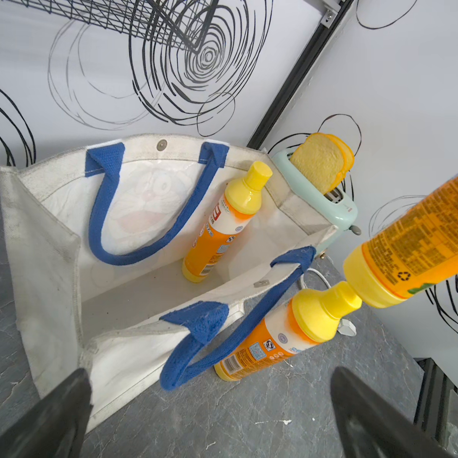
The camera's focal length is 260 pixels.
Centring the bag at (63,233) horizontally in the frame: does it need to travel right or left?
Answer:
right
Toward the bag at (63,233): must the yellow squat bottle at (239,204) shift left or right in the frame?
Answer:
left
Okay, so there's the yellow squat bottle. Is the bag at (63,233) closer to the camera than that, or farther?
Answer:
closer
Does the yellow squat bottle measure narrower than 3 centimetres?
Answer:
no
